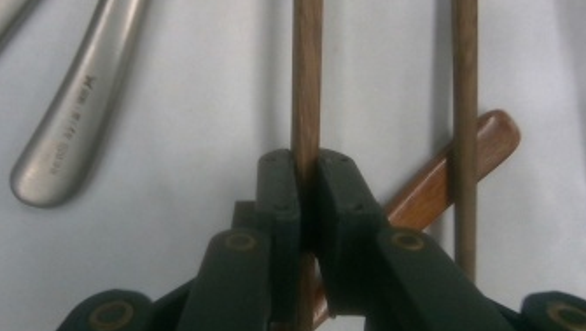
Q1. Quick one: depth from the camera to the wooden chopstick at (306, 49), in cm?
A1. 9.2

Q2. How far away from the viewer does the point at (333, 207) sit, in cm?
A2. 7.4

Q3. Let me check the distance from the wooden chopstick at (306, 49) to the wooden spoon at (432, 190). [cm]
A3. 6.5

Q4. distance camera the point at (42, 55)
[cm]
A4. 10.2

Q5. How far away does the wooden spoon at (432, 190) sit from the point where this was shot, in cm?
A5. 12.6

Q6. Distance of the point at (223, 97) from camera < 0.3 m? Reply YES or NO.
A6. YES

